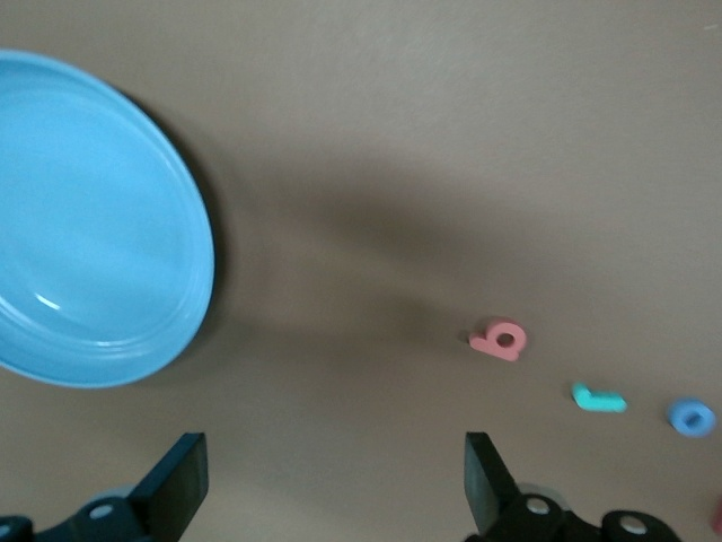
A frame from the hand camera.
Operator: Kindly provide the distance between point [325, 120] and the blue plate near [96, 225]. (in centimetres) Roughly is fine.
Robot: 16 centimetres
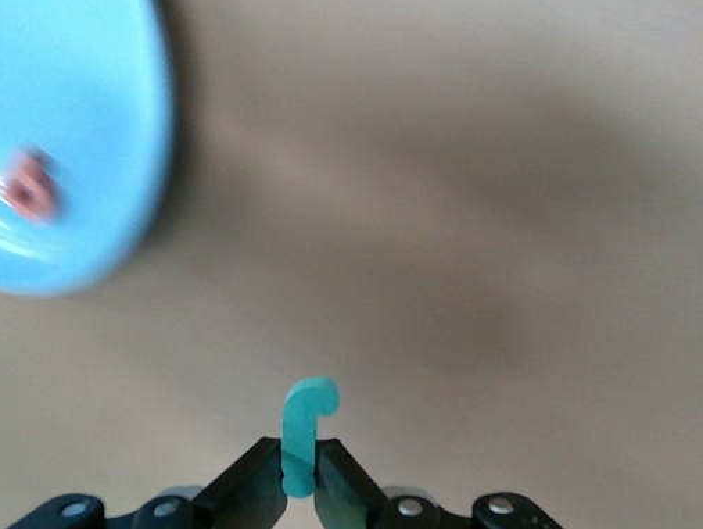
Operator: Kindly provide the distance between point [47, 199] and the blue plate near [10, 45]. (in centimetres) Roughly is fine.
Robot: 6 centimetres
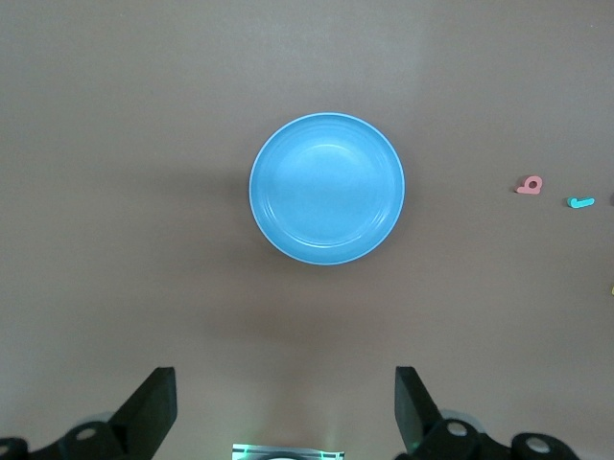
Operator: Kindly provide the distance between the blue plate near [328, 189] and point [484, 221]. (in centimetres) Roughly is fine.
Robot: 22 centimetres
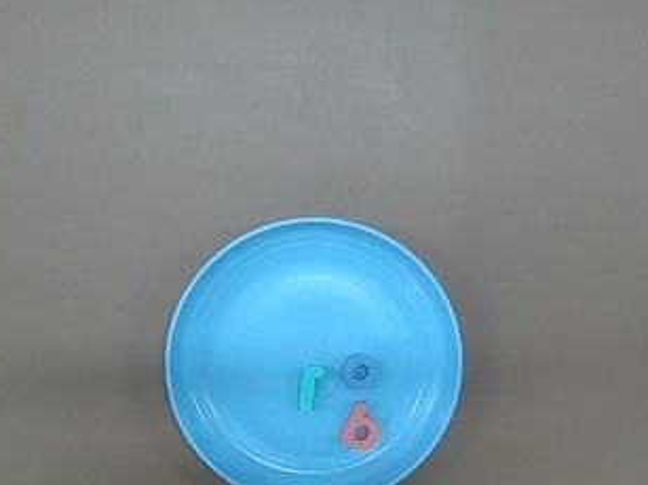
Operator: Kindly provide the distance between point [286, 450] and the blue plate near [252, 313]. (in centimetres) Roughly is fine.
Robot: 10 centimetres
